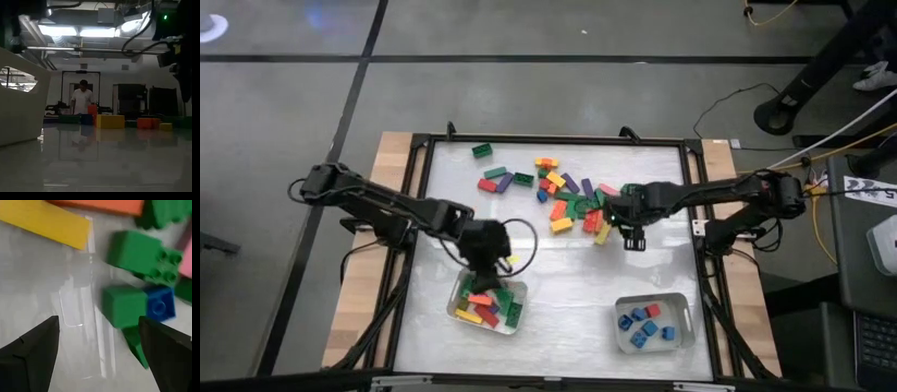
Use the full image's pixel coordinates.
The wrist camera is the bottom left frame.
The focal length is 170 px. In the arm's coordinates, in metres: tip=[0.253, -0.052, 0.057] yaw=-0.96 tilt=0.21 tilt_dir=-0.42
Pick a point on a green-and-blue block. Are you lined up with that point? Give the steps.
Green-and-blue block: pixel (139, 307)
Going straight down, the gripper lands at: (79, 299)
Error right in the image ≈ 0.047 m
Error up in the image ≈ -0.001 m
Image right, in the arm's axes = (cos(yaw), sin(yaw)) = (cos(-0.96), sin(-0.96)) = (0.574, -0.819)
Image up, in the arm's axes = (-sin(yaw), cos(yaw)) = (0.819, 0.574)
Move = error right · image right + error up · image up = 0.047 · (0.574, -0.819) + (-0.001) · (0.819, 0.574) = (0.026, -0.039) m
New position = tip + move = (0.253, -0.052) + (0.026, -0.039) = (0.279, -0.091) m
Length of the move = √(0.026² + (-0.039)²) = 0.047 m
Lined up (within 0.02 m)? 0.047 ≥ 0.02, so no
